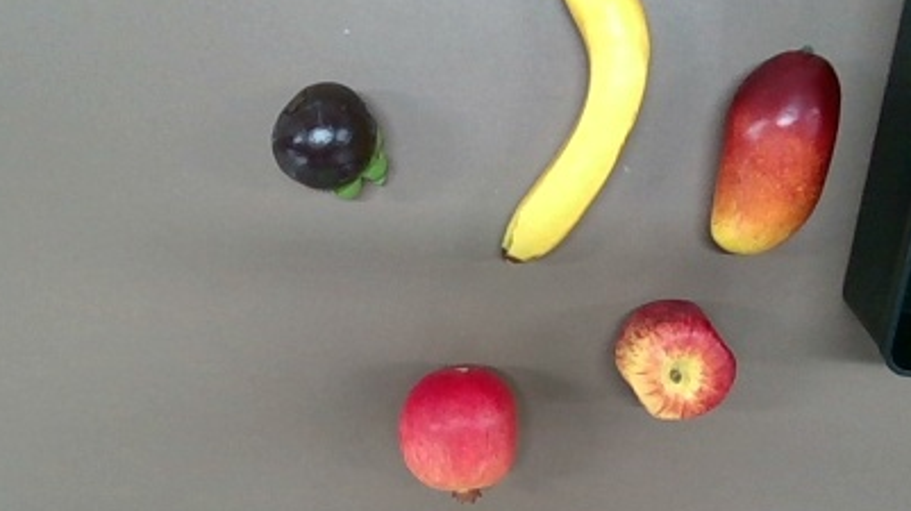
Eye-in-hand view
depth from camera for the banana at x=605, y=7
(Unit: mm) Return JSON.
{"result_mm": 494}
Looking at the red-yellow apple at x=675, y=364, how wide is it, in mm? Return JSON.
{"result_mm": 59}
